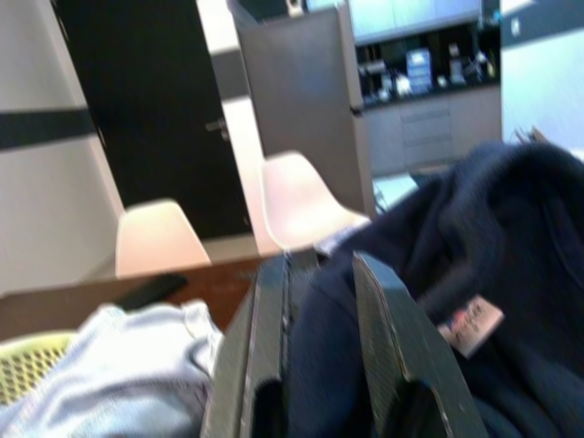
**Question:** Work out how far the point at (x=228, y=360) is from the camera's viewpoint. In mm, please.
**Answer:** 71 mm.

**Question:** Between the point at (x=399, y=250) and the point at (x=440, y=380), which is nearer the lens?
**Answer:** The point at (x=440, y=380).

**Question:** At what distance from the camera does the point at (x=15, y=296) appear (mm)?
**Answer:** 801 mm.

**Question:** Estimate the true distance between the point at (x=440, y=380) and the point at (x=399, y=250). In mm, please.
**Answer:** 112 mm.

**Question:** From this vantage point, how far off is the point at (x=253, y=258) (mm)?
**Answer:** 705 mm.

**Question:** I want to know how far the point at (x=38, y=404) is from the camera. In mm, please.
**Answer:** 231 mm.

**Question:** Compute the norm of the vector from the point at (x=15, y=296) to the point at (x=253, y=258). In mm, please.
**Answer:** 545 mm.

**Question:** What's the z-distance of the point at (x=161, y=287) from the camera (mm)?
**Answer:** 672 mm.

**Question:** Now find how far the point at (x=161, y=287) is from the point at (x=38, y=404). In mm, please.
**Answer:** 449 mm.

